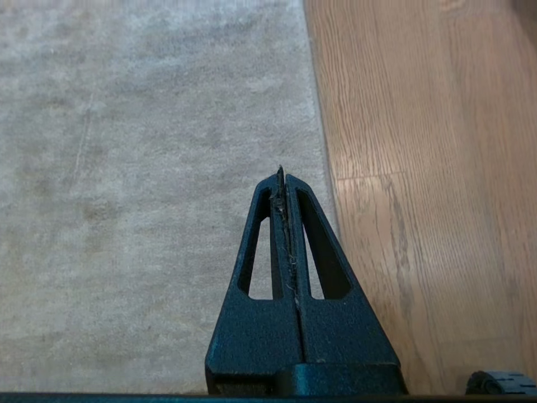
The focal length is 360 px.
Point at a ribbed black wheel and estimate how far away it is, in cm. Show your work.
Pixel: (490, 382)
Endpoints: (467, 382), (535, 383)
Span in the image = sqrt((535 - 467)^2 + (383 - 382)^2) = 68 px
Physical span: about 10.7 cm
Depth = focal length * physical span / span in the image = 360 * 10.7 / 68 = 56.6 cm
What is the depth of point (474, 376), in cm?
59.5
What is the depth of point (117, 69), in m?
0.738
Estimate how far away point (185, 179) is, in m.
0.685
